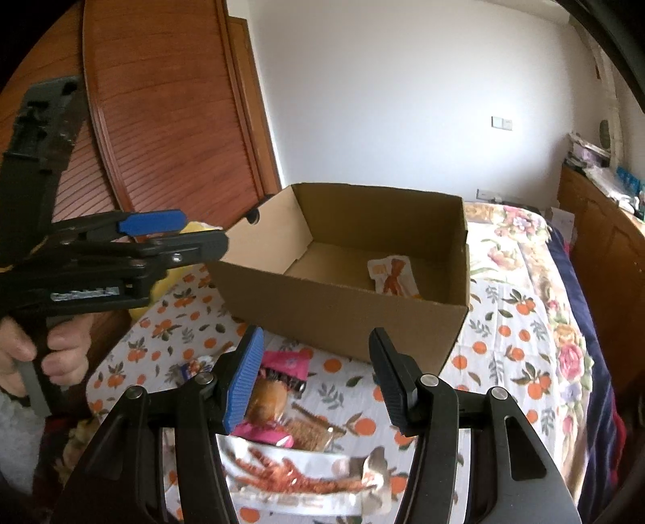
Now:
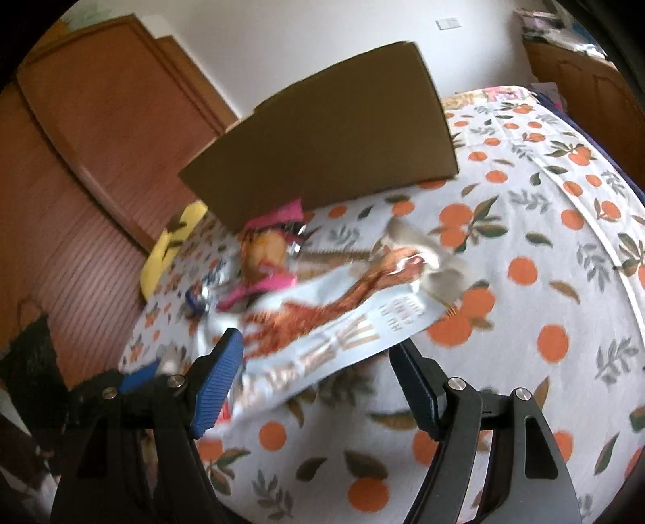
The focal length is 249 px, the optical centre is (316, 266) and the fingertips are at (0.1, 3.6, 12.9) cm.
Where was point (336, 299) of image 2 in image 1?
[314, 477]
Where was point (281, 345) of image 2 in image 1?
[273, 490]
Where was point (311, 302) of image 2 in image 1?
[300, 469]
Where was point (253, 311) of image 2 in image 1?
[261, 451]
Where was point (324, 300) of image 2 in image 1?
[307, 473]
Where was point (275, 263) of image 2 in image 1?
[279, 418]
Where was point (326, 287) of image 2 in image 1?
[312, 464]
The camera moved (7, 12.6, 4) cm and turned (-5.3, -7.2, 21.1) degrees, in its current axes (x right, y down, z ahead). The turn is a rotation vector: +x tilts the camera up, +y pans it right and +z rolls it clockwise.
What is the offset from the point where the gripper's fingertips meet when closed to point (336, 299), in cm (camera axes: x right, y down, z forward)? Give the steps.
Same point in image 1: (314, 477)
Lens distortion: too large to triangulate
Estimated depth ≈ 12.9 cm
Right of the camera = (x − centre x) × depth ÷ focal length = (336 − 316) × 12.9 ÷ 249 = 1.0 cm
Down from the camera = (y − centre y) × depth ÷ focal length = (299 − 266) × 12.9 ÷ 249 = 1.7 cm
From the fingertips = (right, down, depth) − fingertips = (1.0, 1.7, 12.9) − (0.1, 3.6, 12.9) = (0.9, -1.9, 0.0) cm
If I closed now, would that point be between the fingertips? no
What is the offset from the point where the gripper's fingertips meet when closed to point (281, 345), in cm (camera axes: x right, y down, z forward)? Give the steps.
Same point in image 1: (273, 490)
Lens distortion: too large to triangulate
Estimated depth ≈ 12.4 cm
Right of the camera ≈ -1.8 cm
Down from the camera ≈ 4.1 cm
From the fingertips = (right, down, depth) − fingertips = (-1.8, 4.1, 12.4) − (0.1, 3.6, 12.9) = (-1.9, 0.5, -0.5) cm
If I closed now, would that point be between the fingertips? yes
